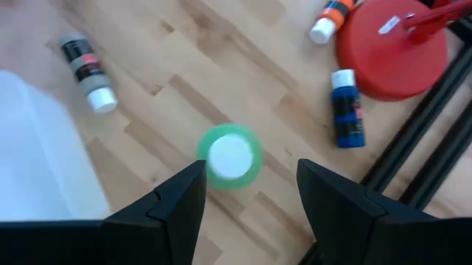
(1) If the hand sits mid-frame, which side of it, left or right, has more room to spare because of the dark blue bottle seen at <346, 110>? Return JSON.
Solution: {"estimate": "left"}
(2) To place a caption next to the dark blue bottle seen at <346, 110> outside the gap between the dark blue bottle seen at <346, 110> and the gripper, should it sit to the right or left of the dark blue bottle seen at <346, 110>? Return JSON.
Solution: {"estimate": "right"}
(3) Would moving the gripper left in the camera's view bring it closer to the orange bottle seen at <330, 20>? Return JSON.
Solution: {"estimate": "no"}
